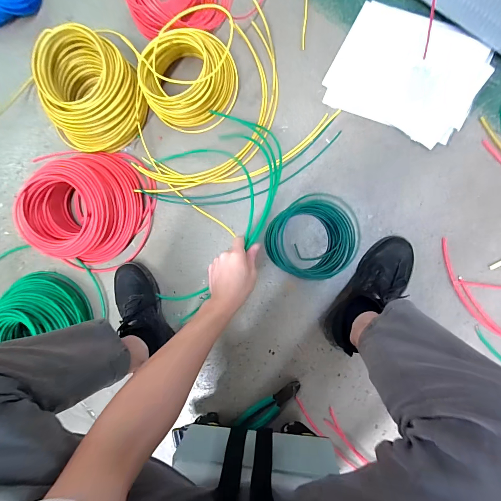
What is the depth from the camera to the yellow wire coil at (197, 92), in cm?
66.2
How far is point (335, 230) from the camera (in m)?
0.586
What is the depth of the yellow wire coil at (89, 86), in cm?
68.1
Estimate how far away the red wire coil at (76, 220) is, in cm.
68.6
